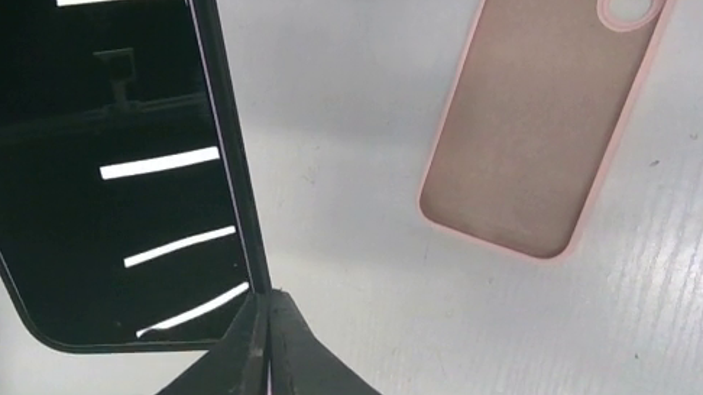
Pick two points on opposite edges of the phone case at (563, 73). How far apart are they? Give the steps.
Real size ≈ 7.5 cm
Endpoints: (471, 38), (633, 100)
Apparent size = √((633 - 471)² + (100 - 38)²) = 173 px
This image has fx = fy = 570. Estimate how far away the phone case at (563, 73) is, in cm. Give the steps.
Depth = focal length · real size / apparent size = 570 · 7.5 / 173 = 24.7 cm
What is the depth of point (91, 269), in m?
0.16
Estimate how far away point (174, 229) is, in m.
0.15
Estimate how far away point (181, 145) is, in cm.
13.7
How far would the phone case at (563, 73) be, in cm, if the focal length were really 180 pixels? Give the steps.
Depth = focal length · real size / apparent size = 180 · 7.5 / 173 = 7.8 cm
